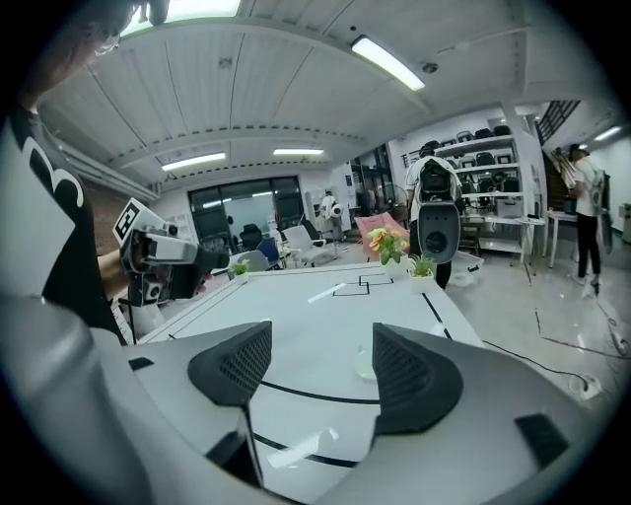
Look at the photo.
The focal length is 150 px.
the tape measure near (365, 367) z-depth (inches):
7
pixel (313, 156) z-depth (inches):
169
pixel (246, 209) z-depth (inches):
170
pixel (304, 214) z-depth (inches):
202
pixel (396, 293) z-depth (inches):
13
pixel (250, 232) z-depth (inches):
120
